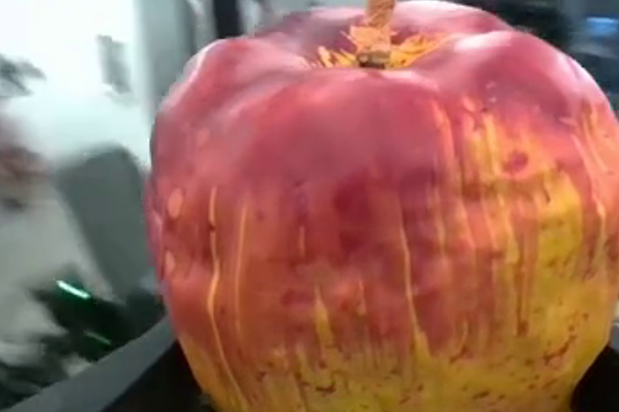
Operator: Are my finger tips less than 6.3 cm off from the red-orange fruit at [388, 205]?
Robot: yep
